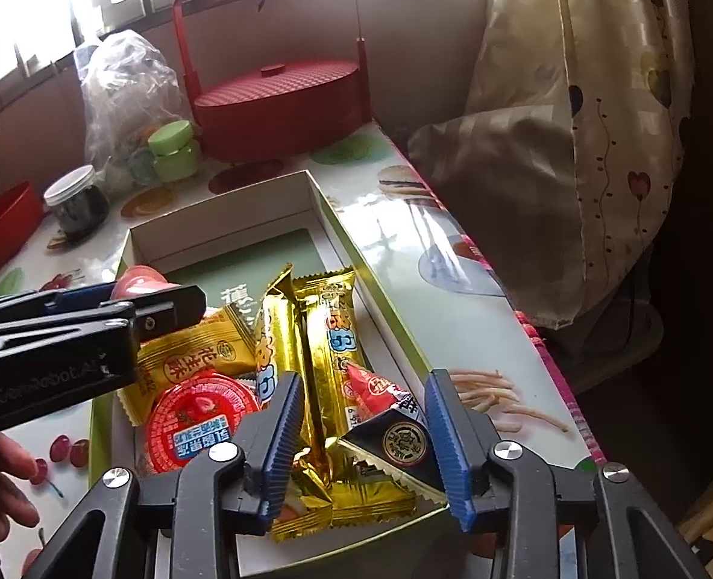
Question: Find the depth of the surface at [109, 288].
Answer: 0.16 meters

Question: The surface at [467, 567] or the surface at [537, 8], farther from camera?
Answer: the surface at [537, 8]

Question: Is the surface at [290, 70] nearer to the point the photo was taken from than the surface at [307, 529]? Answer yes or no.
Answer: no

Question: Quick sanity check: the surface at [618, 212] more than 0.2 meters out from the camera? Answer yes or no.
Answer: yes

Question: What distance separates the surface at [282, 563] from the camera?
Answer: 0.11 meters

